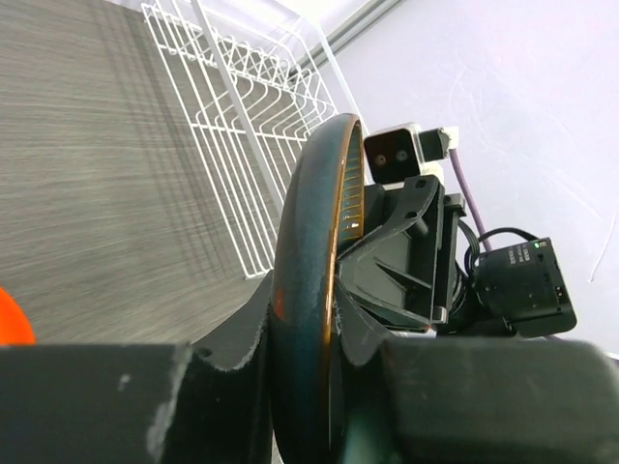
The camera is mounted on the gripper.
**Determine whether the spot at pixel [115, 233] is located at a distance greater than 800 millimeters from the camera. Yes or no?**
No

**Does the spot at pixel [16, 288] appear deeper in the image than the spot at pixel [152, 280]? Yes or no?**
No

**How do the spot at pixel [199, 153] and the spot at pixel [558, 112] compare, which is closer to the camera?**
The spot at pixel [199, 153]

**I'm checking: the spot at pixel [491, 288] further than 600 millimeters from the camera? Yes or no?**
No

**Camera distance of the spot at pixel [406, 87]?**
709 millimeters

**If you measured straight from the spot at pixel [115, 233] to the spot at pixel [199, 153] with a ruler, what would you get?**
165 millimeters

